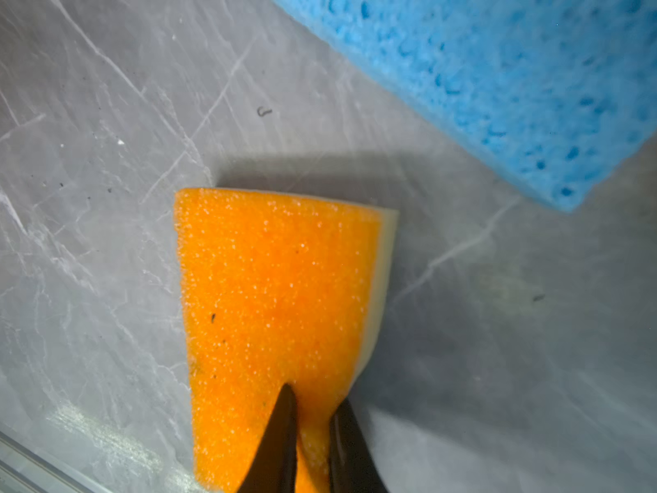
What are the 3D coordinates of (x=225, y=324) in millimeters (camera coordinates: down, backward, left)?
(25, -94, 36)

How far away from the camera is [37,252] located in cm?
14.1

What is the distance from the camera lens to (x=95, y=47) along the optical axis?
4.16 inches

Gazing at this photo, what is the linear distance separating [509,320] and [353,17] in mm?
94

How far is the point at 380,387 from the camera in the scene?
108 mm

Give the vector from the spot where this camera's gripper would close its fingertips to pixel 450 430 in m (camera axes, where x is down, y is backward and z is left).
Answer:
(0.014, -0.009, -0.050)

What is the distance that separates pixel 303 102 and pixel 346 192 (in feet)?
0.103

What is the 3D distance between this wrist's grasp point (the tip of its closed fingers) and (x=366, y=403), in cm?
2.8

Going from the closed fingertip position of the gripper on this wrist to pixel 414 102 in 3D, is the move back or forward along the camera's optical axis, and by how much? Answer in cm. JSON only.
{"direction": "back", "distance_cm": 2.2}

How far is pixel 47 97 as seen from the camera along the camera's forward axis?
4.61 inches

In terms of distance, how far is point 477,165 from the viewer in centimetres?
8.4

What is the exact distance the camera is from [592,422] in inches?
3.62

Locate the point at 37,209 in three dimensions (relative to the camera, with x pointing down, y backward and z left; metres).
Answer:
(-0.018, -0.134, 0.151)

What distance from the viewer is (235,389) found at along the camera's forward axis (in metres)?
0.098

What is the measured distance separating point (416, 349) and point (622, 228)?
2.58 inches

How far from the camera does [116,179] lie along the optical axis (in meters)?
0.117

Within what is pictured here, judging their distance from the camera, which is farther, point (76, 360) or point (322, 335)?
point (76, 360)

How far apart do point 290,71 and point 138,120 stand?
2.68 inches

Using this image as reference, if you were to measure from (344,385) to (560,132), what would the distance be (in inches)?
3.20

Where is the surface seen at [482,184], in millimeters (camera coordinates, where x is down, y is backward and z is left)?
(-17, -85, -45)

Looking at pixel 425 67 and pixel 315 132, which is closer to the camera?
pixel 425 67

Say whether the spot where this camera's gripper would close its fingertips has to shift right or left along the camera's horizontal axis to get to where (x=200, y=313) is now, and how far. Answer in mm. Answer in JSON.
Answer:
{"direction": "left", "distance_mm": 39}

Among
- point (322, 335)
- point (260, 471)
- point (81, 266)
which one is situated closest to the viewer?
point (260, 471)

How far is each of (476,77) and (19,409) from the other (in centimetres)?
30.5

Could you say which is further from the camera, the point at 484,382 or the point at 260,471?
the point at 484,382

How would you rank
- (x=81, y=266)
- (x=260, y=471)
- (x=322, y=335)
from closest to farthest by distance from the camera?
1. (x=260, y=471)
2. (x=322, y=335)
3. (x=81, y=266)

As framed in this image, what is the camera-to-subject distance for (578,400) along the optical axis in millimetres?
92
